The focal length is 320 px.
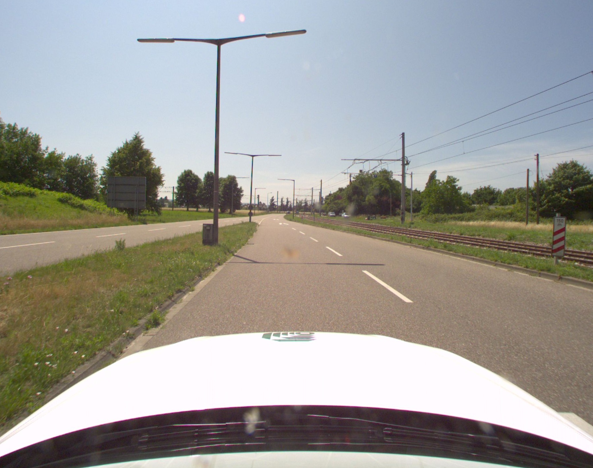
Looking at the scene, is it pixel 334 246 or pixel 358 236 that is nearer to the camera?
pixel 334 246

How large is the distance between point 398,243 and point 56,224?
2172 centimetres

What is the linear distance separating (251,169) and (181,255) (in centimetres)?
3318

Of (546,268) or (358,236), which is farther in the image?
(358,236)

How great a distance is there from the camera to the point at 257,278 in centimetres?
738

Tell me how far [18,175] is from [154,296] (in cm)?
5907

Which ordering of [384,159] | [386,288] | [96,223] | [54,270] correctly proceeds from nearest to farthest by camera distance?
[386,288] < [54,270] < [96,223] < [384,159]

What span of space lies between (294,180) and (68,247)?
197 feet

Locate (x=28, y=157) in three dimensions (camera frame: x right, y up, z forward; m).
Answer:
(-42.13, 11.81, 48.10)

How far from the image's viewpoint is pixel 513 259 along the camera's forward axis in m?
9.09

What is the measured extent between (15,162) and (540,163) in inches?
2896

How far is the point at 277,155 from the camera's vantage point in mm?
40745

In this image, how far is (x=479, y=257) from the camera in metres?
10.1

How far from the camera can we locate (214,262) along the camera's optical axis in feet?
29.0

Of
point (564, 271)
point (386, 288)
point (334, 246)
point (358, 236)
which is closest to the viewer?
point (386, 288)

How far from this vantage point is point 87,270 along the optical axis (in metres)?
7.13

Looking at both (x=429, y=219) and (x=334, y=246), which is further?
(x=429, y=219)

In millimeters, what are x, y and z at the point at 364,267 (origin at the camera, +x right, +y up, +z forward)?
(1841, -885, 8982)

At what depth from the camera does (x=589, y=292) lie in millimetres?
6216

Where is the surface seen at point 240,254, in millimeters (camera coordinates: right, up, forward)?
(-2098, -729, 11803)

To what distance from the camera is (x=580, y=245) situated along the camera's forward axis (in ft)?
52.9

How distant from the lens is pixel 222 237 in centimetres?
1661

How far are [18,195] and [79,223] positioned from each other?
15333 millimetres
